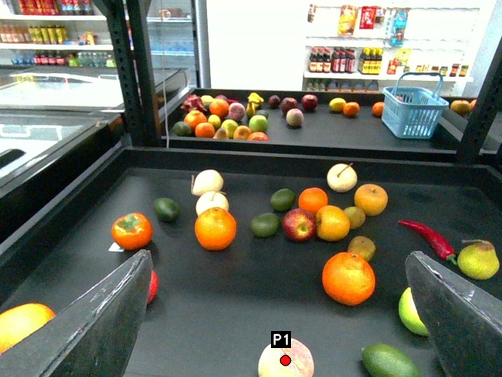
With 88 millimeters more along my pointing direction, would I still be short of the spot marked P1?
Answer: Yes
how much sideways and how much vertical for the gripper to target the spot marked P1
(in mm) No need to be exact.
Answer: 42 to the right / 377 down
